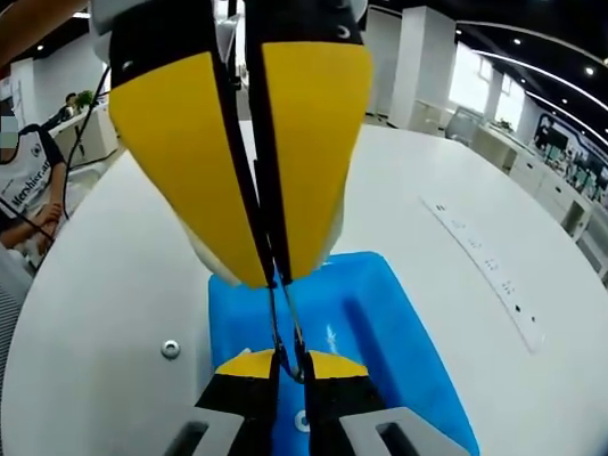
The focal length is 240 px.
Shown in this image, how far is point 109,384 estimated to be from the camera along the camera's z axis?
0.348ft

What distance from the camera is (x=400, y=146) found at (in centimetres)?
57.4

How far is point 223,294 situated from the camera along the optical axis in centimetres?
13.9

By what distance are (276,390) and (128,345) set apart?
0.483 ft

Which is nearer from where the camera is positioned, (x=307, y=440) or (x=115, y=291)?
(x=307, y=440)

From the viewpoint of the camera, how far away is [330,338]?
167 mm

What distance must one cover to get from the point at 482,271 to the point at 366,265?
192 millimetres

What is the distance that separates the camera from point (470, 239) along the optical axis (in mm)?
287

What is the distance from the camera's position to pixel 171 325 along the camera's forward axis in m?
0.160

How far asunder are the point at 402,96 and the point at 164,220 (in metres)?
4.241

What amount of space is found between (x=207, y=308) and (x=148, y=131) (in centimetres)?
17.4

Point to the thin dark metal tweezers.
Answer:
[273, 319]

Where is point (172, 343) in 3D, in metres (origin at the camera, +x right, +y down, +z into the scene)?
(-0.099, 0.086, 0.147)

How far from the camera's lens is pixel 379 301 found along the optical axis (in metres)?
0.162

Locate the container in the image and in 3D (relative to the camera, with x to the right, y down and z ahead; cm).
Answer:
(384, 330), at (5.8, 7.2, 15.5)

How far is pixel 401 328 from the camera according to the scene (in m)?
0.137

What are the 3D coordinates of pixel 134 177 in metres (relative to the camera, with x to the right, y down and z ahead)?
(-0.305, -0.098, 0.354)

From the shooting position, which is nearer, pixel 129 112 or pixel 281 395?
pixel 129 112

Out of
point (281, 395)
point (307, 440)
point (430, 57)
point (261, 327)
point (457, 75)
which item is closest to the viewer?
point (307, 440)
